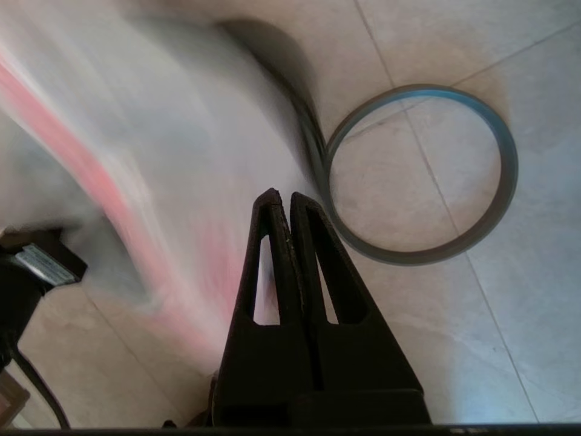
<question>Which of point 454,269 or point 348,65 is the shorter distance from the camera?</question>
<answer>Point 348,65 is closest.</answer>
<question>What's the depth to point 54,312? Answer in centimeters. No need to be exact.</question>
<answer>Roughly 70 centimetres.</answer>
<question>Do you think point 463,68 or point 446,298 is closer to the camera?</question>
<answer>point 463,68</answer>
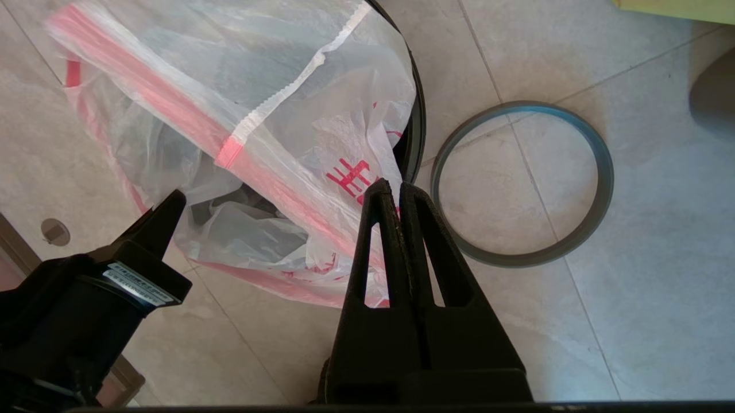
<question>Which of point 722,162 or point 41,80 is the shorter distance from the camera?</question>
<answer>Point 722,162 is closest.</answer>
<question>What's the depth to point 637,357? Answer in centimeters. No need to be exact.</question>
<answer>Roughly 62 centimetres.</answer>
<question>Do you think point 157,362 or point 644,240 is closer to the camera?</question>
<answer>point 644,240</answer>
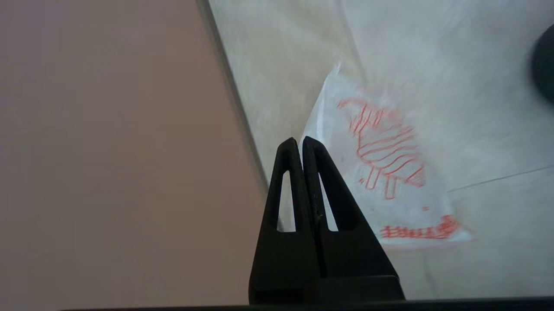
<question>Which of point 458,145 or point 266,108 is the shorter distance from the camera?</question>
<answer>Point 458,145 is closest.</answer>
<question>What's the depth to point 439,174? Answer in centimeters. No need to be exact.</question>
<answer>Roughly 58 centimetres.</answer>
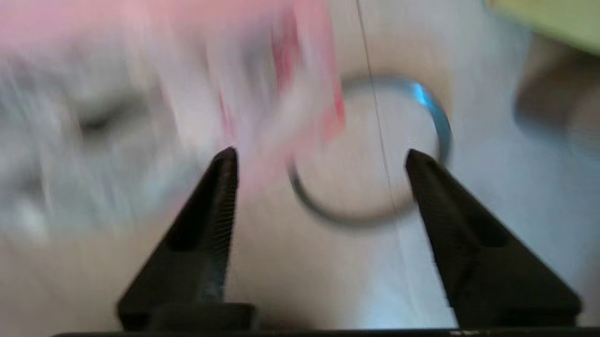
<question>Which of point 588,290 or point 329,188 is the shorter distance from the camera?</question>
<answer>Point 329,188 is closest.</answer>
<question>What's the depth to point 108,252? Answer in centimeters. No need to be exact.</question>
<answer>Roughly 50 centimetres.</answer>
